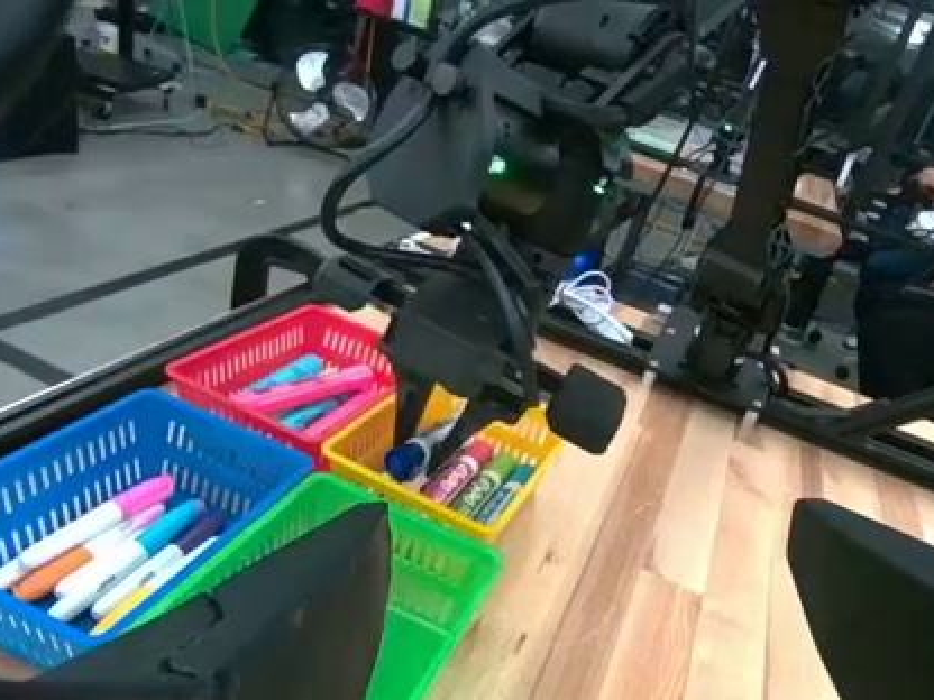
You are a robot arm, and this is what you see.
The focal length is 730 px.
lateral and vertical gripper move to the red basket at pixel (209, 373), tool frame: left by 22 centimeters, down by 8 centimeters
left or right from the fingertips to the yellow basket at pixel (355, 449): left
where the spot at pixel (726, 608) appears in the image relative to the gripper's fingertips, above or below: below
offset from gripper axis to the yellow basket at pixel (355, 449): left by 12 centimeters, down by 12 centimeters
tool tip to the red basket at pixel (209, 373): 43 centimeters
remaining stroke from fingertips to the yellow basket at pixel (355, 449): 32 centimeters
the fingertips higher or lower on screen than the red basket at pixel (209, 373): lower
